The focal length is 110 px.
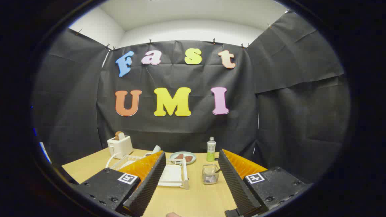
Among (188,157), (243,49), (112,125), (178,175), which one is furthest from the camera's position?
(243,49)

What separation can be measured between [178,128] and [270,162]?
93.4 cm

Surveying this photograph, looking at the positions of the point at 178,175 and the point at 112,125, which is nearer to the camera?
the point at 178,175

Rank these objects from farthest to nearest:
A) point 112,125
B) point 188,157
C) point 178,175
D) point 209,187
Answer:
point 112,125
point 188,157
point 178,175
point 209,187

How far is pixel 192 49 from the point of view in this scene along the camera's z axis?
3.439ft

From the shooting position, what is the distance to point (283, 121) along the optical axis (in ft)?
1.960

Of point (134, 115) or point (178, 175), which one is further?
point (134, 115)

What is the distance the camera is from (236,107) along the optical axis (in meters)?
1.003

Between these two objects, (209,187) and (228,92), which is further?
(228,92)

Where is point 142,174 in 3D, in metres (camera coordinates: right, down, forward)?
(-0.050, 0.074, 0.077)

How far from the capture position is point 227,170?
3.82 inches

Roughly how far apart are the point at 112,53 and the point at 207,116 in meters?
1.497

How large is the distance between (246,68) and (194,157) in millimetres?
1143

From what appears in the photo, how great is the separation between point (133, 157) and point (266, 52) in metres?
1.500

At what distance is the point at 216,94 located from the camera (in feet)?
3.244

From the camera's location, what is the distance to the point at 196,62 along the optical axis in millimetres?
1037

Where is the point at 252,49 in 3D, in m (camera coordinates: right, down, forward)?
(0.694, -0.791, 0.927)

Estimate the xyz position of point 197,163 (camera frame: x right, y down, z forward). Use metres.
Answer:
(0.032, 0.433, 0.639)

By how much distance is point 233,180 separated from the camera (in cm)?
7.5

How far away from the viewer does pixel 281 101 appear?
62.2 cm

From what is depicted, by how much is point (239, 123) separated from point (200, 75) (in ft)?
2.188

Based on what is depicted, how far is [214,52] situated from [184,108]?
32.43 inches

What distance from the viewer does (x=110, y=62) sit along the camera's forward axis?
0.903 m
